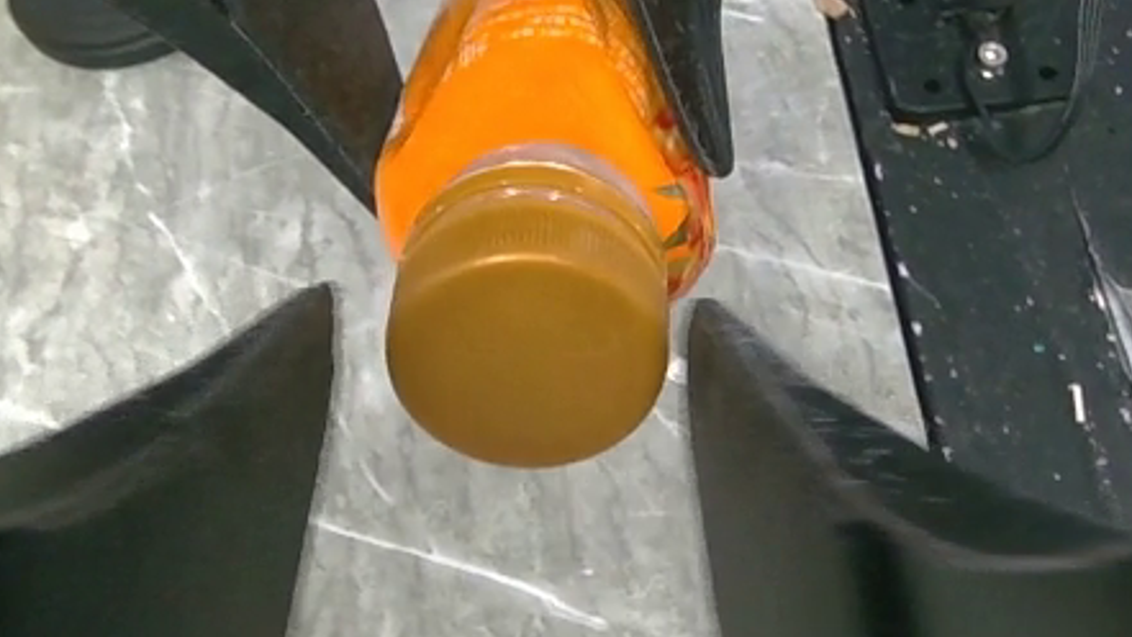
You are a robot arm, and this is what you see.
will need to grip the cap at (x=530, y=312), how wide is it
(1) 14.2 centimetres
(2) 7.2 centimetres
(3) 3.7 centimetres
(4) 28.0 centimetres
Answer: 3
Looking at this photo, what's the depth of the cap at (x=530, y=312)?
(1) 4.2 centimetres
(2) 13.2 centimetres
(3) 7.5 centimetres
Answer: 2
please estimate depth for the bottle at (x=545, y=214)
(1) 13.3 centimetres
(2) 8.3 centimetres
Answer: 1
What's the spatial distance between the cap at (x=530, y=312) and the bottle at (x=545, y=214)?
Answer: 1.3 centimetres
